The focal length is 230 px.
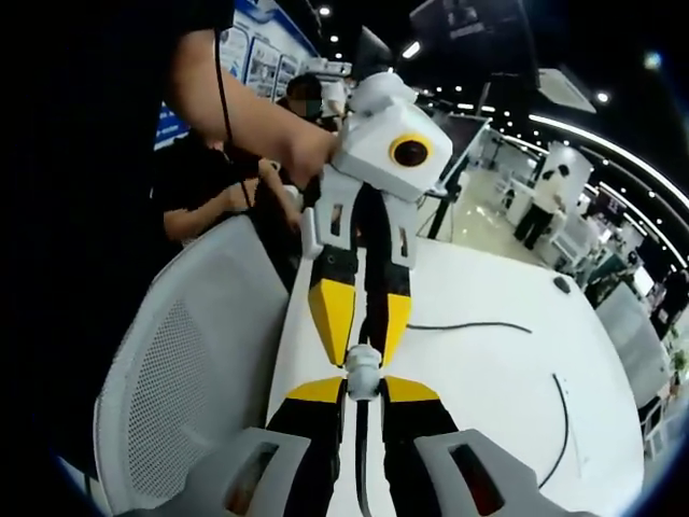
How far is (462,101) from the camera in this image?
147.44 inches

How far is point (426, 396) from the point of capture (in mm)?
80

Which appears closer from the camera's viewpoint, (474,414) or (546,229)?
(474,414)

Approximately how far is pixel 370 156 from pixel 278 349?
0.995 feet

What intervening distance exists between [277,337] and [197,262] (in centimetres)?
17.2

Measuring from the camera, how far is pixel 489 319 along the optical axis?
0.429 metres

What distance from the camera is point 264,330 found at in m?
0.309

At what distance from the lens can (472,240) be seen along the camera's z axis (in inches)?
101.94

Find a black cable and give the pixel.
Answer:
(361,463)

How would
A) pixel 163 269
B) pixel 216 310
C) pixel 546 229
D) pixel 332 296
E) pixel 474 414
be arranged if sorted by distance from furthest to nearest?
pixel 546 229 > pixel 474 414 > pixel 216 310 > pixel 163 269 > pixel 332 296

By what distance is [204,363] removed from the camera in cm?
20.0

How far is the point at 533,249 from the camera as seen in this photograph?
2868 mm

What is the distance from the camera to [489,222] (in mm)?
3194

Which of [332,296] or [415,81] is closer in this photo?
[332,296]

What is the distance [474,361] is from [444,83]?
5736mm

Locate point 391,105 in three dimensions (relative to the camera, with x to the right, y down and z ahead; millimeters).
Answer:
(21, -96, 107)

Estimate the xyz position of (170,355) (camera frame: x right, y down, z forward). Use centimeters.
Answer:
(-18.7, 8.9, 16.2)

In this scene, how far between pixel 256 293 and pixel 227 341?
0.089m
